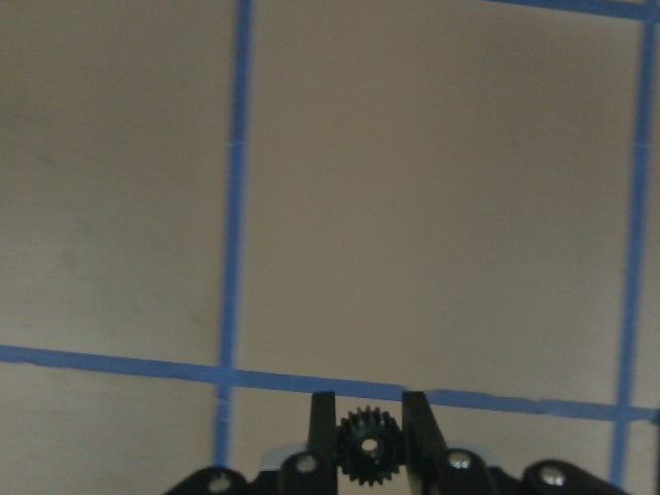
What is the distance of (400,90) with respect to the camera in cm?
28.4

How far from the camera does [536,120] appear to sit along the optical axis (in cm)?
28.7

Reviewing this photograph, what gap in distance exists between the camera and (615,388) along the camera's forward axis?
294mm

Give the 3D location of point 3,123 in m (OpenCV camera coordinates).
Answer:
(-0.188, -0.072, 0.279)

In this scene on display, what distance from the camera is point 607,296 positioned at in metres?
0.292

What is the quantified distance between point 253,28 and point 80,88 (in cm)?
10.5

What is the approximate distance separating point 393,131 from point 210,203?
4.55 inches

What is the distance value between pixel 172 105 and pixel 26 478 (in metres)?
0.238

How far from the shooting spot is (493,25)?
28.4cm

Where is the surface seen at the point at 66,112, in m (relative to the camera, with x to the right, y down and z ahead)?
(-0.152, -0.078, 0.280)

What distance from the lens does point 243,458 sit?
290 millimetres

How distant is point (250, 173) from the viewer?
28.4 centimetres

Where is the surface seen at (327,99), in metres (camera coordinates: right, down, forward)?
(-0.001, -0.086, 0.283)

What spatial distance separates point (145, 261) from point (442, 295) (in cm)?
17.6

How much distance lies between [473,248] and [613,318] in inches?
3.78

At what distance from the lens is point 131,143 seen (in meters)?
0.281

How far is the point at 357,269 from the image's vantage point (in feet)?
0.944

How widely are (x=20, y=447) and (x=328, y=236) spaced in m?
0.223
